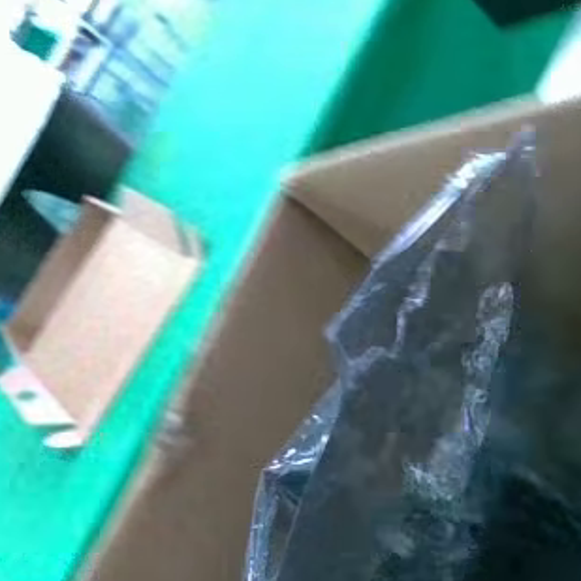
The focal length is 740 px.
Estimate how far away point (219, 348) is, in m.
0.279
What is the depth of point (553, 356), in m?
0.277
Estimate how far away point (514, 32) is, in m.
0.815
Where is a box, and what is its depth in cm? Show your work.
Location: (109, 284)
Endpoints: (22, 416), (161, 206)
Apparent size = √((161 − 22)² + (416 − 206)²) = 252 px
True size ≈ 29.8 cm
Depth = focal length × true size ÷ apparent size = 740 × 29.8 ÷ 252 = 87.5 cm
